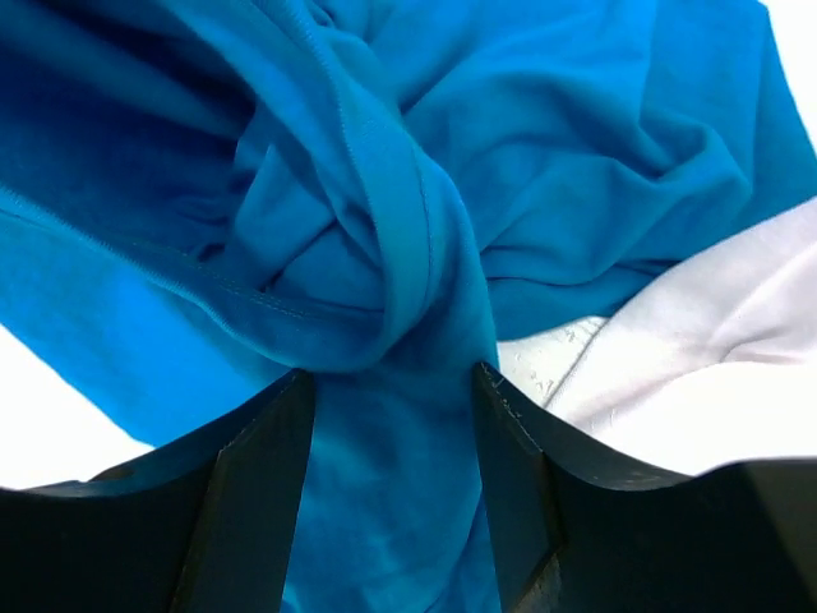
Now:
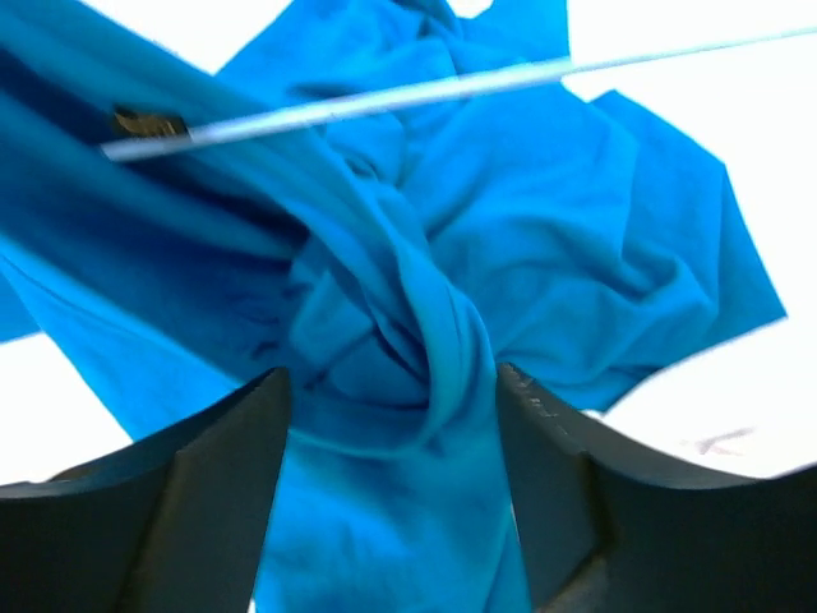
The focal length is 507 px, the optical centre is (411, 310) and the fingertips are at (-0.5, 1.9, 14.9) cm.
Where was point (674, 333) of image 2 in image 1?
[697, 219]
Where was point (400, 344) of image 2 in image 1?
[359, 234]
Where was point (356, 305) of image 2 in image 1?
[311, 192]
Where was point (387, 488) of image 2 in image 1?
[356, 409]
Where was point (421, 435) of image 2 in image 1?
[379, 343]
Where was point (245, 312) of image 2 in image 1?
[187, 210]
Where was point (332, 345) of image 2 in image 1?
[286, 241]
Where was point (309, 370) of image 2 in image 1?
[261, 272]
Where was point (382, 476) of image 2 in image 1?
[351, 396]
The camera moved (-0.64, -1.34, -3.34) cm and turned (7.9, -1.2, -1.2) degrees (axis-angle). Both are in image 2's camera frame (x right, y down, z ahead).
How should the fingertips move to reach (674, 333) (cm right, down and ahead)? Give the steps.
In image 1: (697, 219)
Lens distortion: small
With the camera's turn undone = (697, 219) rotated by (-7.9, 1.2, 1.2) degrees = (708, 295)
Disparity in y = 295 − 333 = -38 px
Pixels from centre = 295 − 310 = -15 px
Depth = (focal length × move down − pixels from centre × move ahead) ÷ disparity = (507 × (-1.34) − (-15) × (-3.34)) ÷ (-38) = (-679.38 − 50.1) ÷ (-38) = -729.48 ÷ (-38) = 19.2 cm
Right of the camera = (x − centre x) × depth ÷ focal length = (674 − 411) × 19.2 ÷ 507 = 10.0 cm
Down from the camera = (y − centre y) × depth ÷ focal length = (333 − 310) × 19.2 ÷ 507 = 0.9 cm
From the fingertips = (right, down, depth) − fingertips = (10.0, 0.9, 19.2) − (-0.5, 1.9, 14.9) = (10.5, -1.0, 4.3) cm
If I closed now, would that point be between the fingertips? no
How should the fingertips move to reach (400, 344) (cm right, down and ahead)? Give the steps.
In image 1: (359, 234)
Lens distortion: small
With the camera's turn undone = (359, 234) rotated by (-7.9, 1.2, 1.2) degrees = (371, 304)
Disparity in y = 304 − 344 = -40 px
Pixels from centre = 304 − 310 = -6 px
Depth = (focal length × move down − pixels from centre × move ahead) ÷ disparity = (507 × (-1.34) − (-6) × (-3.34)) ÷ (-40) = (-679.38 − 20.04) ÷ (-40) = -699.42 ÷ (-40) = 17.5 cm
Right of the camera = (x − centre x) × depth ÷ focal length = (400 − 411) × 17.5 ÷ 507 = -0.4 cm
Down from the camera = (y − centre y) × depth ÷ focal length = (344 − 310) × 17.5 ÷ 507 = 1.2 cm
From the fingertips = (right, down, depth) − fingertips = (-0.4, 1.2, 17.5) − (-0.5, 1.9, 14.9) = (0.1, -0.7, 2.6) cm
If I closed now, would that point be between the fingertips? no
